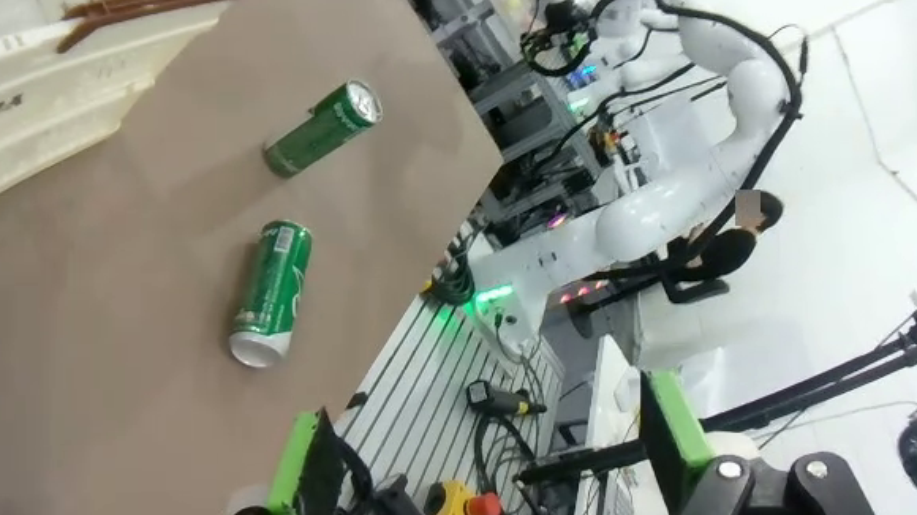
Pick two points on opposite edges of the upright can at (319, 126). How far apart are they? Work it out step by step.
Real span ≈ 5.4 cm
Endpoints: (310, 112), (334, 151)
Span in pixels = √((334 − 310)² + (151 − 112)²) = 46 px
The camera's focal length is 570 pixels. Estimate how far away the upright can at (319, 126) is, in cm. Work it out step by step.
Depth = focal length × real span / span in pixels = 570 × 5.4 / 46 = 66.9 cm
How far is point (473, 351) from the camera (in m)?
1.14
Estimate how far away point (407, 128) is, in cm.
110.8
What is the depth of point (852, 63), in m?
3.69
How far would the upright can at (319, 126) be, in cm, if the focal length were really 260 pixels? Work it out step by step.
Depth = focal length × real span / span in pixels = 260 × 5.4 / 46 = 30.5 cm
